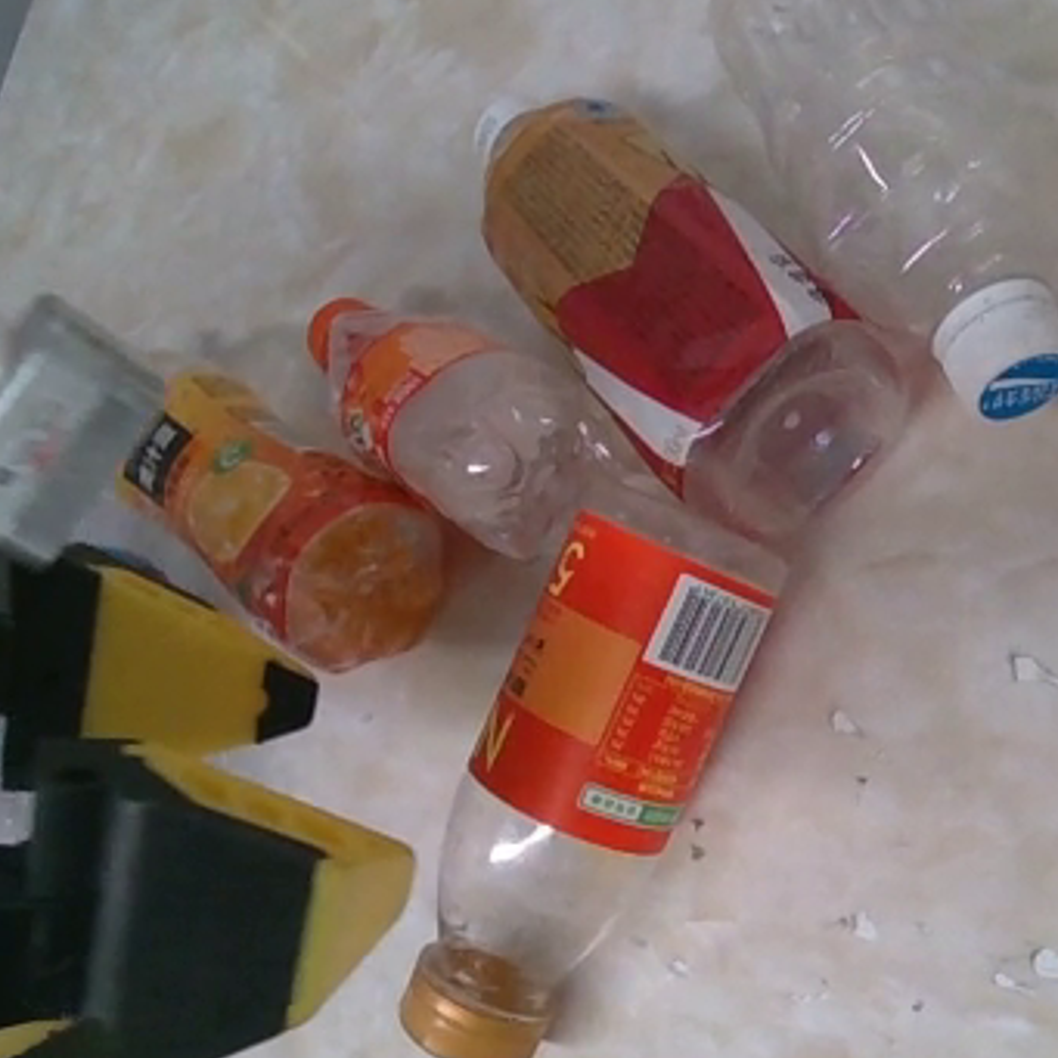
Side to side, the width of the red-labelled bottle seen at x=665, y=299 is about 6.1 centimetres.
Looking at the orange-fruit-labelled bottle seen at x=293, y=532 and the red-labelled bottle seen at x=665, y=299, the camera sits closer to the red-labelled bottle.
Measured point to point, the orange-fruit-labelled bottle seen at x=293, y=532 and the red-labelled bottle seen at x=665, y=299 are 14.1 centimetres apart.
